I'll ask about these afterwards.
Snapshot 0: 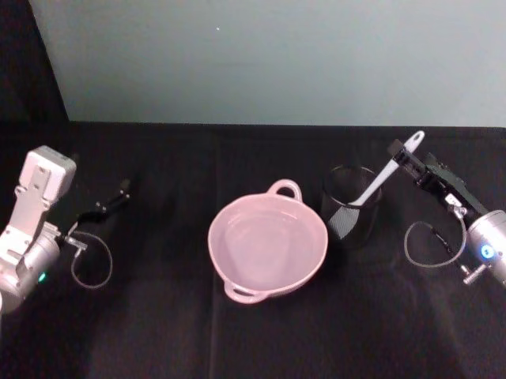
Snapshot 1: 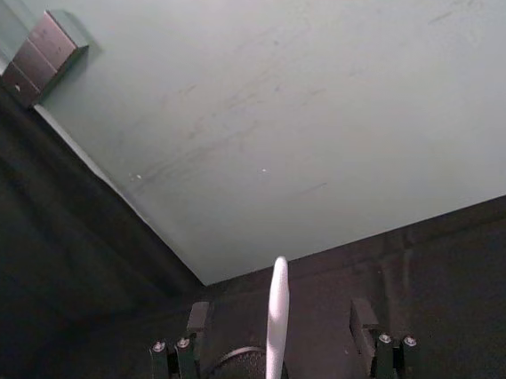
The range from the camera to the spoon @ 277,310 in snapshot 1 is 7 inches.
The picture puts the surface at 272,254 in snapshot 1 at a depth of 37 inches.
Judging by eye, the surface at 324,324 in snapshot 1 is 15 inches from the camera.
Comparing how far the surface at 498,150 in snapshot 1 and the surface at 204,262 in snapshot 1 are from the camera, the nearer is the surface at 498,150 in snapshot 1.
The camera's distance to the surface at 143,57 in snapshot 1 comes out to 29 inches.
